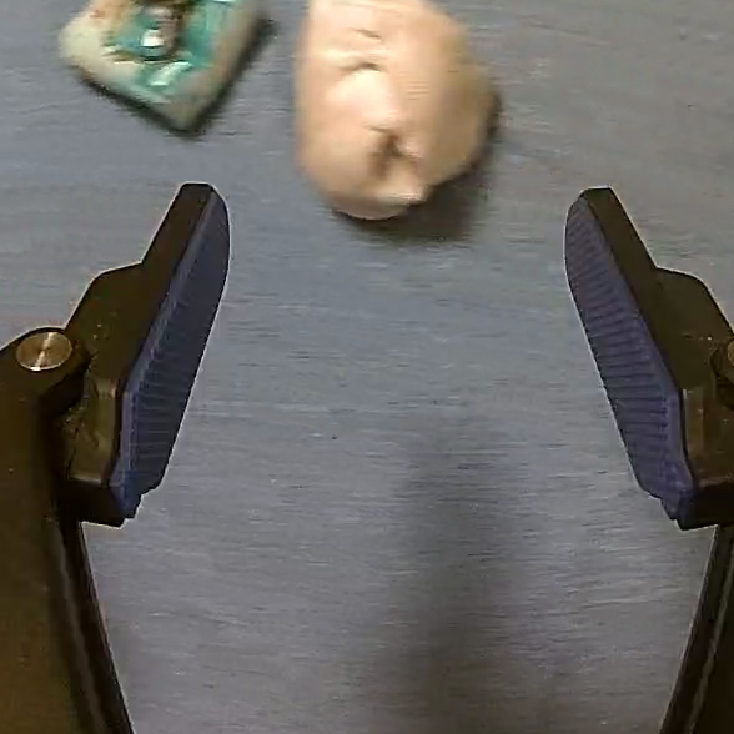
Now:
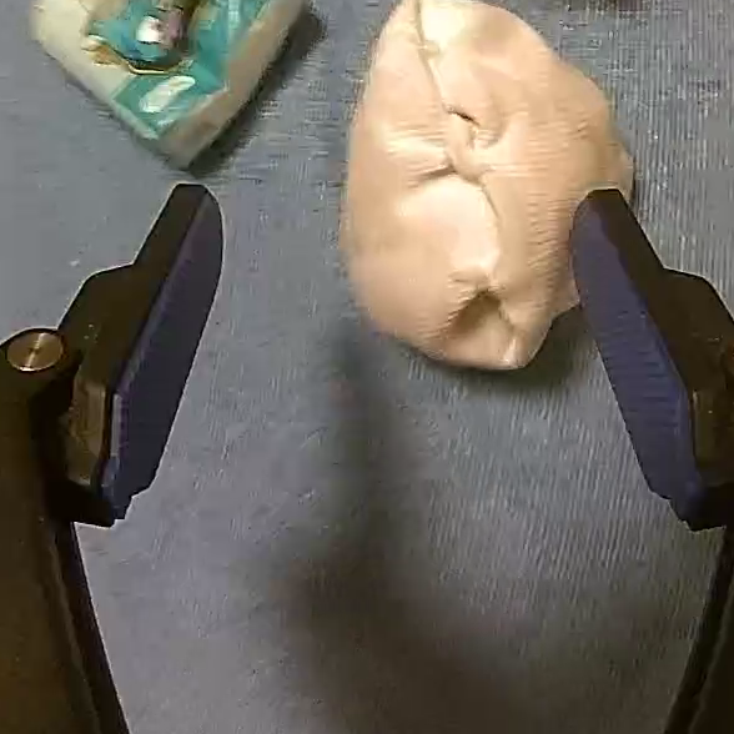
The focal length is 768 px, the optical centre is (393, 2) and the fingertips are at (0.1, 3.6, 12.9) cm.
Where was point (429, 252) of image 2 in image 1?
[354, 123]
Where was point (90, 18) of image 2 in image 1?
[106, 36]
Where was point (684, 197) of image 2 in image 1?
[529, 99]
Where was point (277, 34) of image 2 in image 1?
[244, 29]
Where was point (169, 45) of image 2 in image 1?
[167, 45]
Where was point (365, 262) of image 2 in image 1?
[313, 144]
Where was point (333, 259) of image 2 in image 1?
[295, 176]
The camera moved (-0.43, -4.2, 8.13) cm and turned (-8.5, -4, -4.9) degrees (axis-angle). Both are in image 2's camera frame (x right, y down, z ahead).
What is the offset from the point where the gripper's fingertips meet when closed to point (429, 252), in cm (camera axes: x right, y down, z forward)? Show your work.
Match in image 1: (354, 123)
Lens distortion: small
Corrected for the turn = (354, 123) rotated by (8.5, 4, 4.9) degrees = (403, 7)
Parallax in y = 7 - 252 = -245 px
Pixels from centre = 7 - 2 = 5 px
Depth = (focal length * move down - pixels from centre * move ahead) / parallax = (768 * (-4.2) - 5 * 8.13) / (-245) = (-3225.6 - 40.65) / (-245) = -3266.25 / (-245) = 13.3 cm
Right of the camera ~ 0.7 cm
Down from the camera ~ 4.5 cm
Offset = (right, down, depth) - fingertips = (0.7, 4.5, 13.3) - (0.1, 3.6, 12.9) = (0.6, 0.9, 0.4) cm
Between the fingers? yes
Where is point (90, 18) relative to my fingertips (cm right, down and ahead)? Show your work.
Match in image 1: (106, 36)
Lens distortion: large, but it has little effect on this depth
Corrected for the turn = (106, 36) rotated by (8.5, 4, 4.9) degrees = (167, -100)
Parallax in y = -100 - 18 = -118 px
Pixels from centre = -100 - 2 = -102 px
Depth = (focal length * move down - pixels from centre * move ahead) / parallax = (768 * (-4.2) - (-102) * 8.13) / (-118) = (-3225.6 - (-829.26)) / (-118) = -2396.34 / (-118) = 20.3 cm
Right of the camera ~ -8.5 cm
Down from the camera ~ 0.4 cm
Offset = (right, down, depth) - fingertips = (-8.5, 0.4, 20.3) - (0.1, 3.6, 12.9) = (-8.6, -3.2, 7.4) cm
Between the fingers? no
